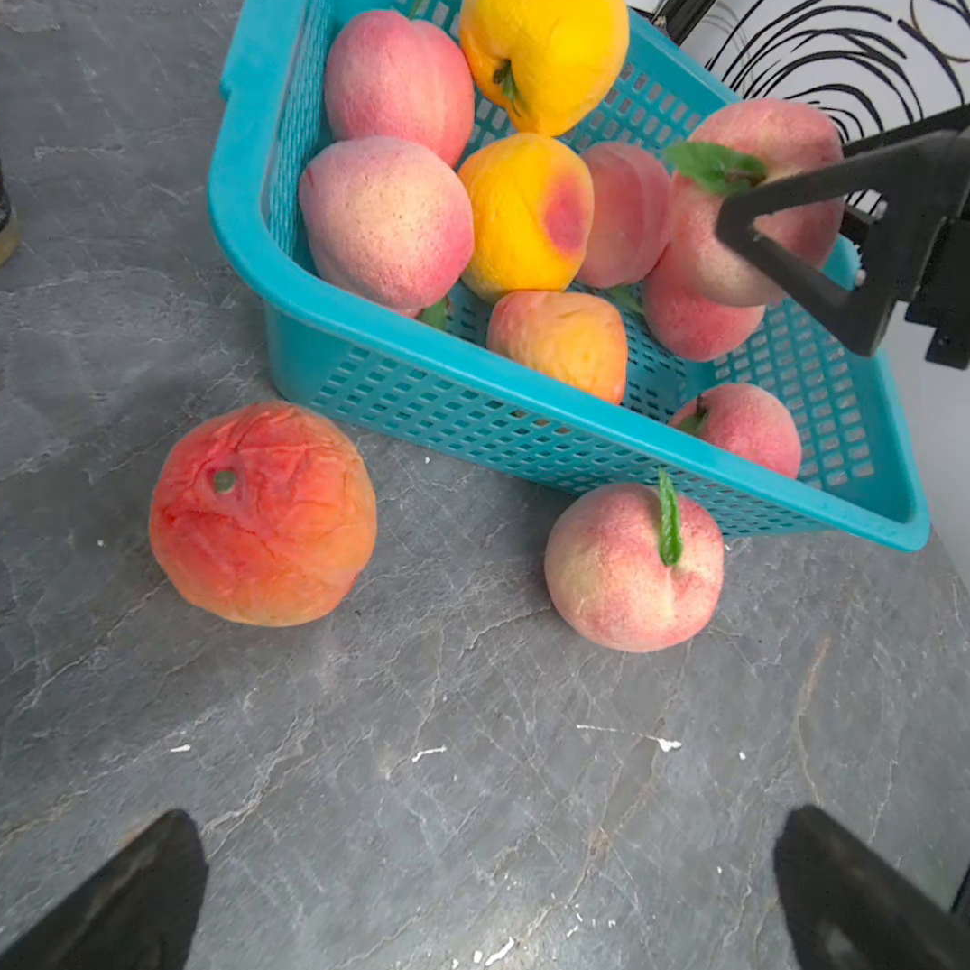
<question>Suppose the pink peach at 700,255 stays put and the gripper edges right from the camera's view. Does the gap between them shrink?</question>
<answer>Yes.</answer>
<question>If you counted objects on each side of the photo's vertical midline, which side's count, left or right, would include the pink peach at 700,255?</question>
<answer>Right.</answer>
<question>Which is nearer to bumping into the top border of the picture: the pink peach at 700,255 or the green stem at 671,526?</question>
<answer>The pink peach.</answer>
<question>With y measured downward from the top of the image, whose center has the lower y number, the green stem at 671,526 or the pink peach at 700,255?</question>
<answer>The pink peach.</answer>
